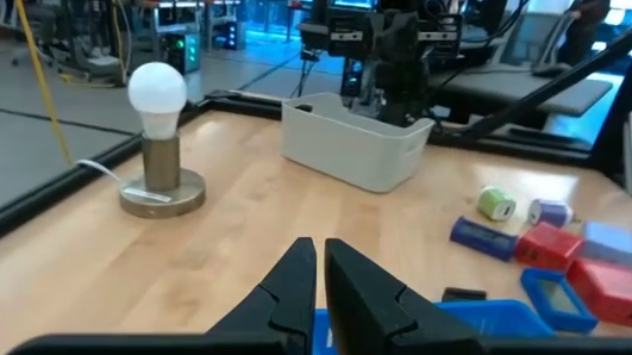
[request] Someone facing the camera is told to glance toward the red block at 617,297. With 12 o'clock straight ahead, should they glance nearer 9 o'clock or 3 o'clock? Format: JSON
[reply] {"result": "9 o'clock"}
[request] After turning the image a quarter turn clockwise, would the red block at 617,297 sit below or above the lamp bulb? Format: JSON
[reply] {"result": "below"}
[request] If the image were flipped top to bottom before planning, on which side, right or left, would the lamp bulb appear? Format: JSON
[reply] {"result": "left"}
